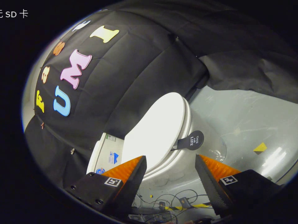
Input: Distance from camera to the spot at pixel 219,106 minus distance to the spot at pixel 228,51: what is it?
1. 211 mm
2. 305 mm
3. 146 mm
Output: 1
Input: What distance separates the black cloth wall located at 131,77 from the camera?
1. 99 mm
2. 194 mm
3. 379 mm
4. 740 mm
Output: 4
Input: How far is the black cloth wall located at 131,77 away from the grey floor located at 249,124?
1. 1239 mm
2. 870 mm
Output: 2
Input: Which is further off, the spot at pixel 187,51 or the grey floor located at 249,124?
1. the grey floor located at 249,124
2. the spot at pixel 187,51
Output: 2
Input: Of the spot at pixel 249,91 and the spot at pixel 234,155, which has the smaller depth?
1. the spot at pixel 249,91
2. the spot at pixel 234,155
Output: 2
